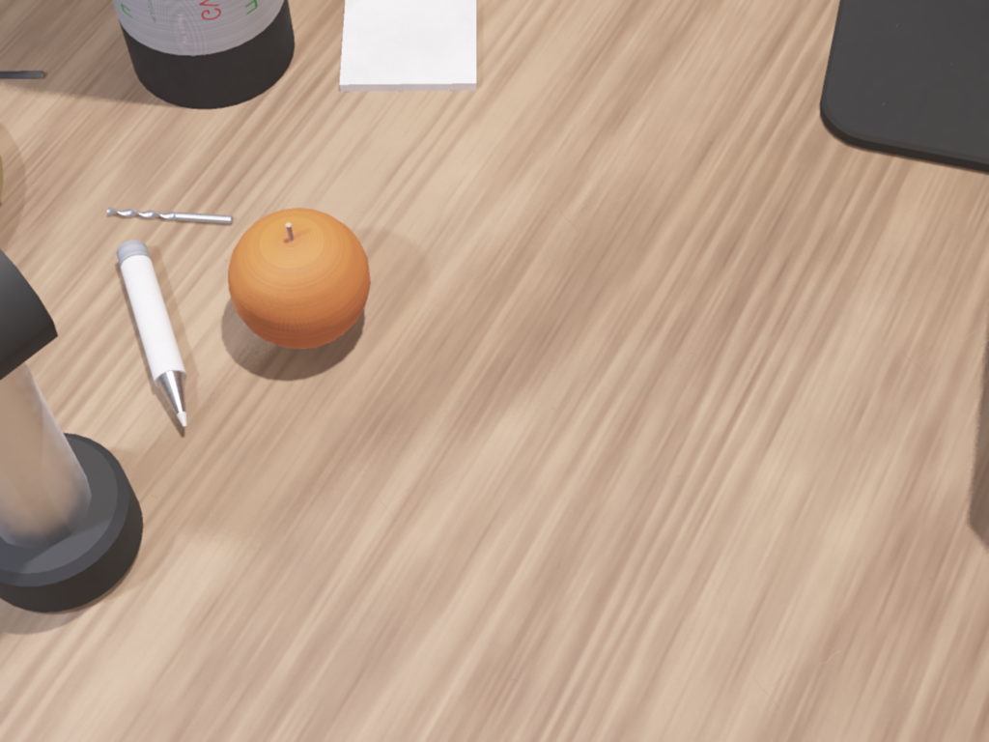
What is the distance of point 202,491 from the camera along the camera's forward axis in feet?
2.079

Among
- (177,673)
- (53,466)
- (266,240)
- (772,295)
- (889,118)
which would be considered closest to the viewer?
(53,466)

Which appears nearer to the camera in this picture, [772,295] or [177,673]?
[177,673]

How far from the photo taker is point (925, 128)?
72.9 centimetres

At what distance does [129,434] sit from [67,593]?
0.289 feet

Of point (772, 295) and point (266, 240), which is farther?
point (772, 295)

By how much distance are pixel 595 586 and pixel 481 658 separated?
0.190 ft

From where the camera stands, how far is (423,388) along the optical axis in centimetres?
66.1

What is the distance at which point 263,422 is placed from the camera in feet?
2.140

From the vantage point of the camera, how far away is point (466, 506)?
0.629 m

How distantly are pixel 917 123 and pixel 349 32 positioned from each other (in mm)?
303

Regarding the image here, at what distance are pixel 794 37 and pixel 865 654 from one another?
1.155 feet

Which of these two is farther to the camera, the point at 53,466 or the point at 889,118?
the point at 889,118

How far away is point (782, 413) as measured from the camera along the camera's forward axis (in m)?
0.653

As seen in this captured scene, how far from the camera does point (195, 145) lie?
0.740 metres

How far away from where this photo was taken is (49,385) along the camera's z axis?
2.176 ft

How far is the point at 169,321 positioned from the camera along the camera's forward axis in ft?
2.202

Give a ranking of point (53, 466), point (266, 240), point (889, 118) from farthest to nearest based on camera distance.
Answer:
point (889, 118)
point (266, 240)
point (53, 466)

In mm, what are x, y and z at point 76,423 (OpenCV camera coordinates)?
(-191, 24, 653)

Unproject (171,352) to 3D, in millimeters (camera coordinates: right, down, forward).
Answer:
(-148, -9, 656)

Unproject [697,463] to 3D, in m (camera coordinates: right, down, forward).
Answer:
(0.091, 0.041, 0.639)

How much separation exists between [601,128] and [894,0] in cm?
18.2

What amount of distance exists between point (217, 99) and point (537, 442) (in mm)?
260
